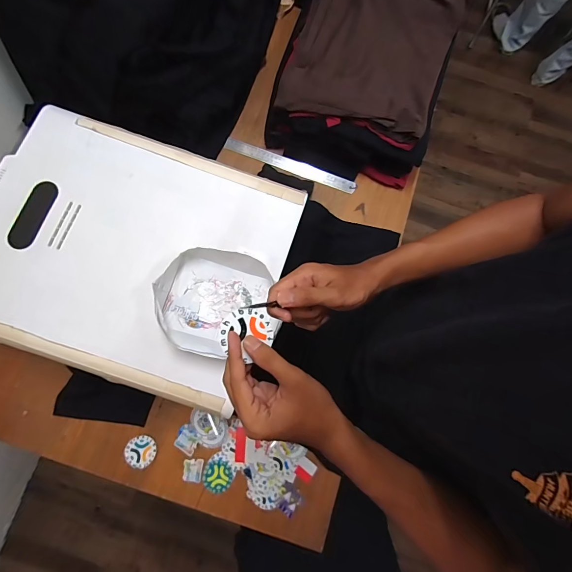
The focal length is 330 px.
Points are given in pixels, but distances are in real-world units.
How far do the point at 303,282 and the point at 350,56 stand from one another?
0.612m

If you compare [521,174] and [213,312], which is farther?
[521,174]

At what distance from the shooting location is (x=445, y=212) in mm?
1622

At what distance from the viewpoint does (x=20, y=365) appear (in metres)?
0.678

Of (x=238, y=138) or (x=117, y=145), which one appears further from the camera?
(x=238, y=138)

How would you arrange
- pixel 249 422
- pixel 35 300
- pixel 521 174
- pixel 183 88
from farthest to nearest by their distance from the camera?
pixel 521 174 > pixel 183 88 > pixel 35 300 > pixel 249 422

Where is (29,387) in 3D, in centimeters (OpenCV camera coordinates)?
(-49.9, 19.5, 66.7)

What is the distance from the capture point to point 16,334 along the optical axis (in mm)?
528

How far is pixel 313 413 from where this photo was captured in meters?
0.332

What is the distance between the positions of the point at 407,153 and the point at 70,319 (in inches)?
27.86

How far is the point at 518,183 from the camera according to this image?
1.653m

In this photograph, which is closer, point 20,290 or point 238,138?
point 20,290

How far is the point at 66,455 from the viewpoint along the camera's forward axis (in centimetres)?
65.4

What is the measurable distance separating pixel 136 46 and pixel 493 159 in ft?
5.749

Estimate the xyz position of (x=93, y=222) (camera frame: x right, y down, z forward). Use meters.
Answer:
(-0.323, -0.109, 0.559)

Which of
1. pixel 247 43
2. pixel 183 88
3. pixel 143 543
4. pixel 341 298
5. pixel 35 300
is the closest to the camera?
pixel 341 298

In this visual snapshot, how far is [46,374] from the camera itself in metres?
0.675

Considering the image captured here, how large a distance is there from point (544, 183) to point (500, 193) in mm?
233

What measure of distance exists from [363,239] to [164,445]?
58.5 cm

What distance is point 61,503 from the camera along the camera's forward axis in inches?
54.23

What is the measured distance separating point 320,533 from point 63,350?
1.786 feet

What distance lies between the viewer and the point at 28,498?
135.2 cm

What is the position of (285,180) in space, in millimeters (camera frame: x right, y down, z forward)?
(-1, -241, 743)
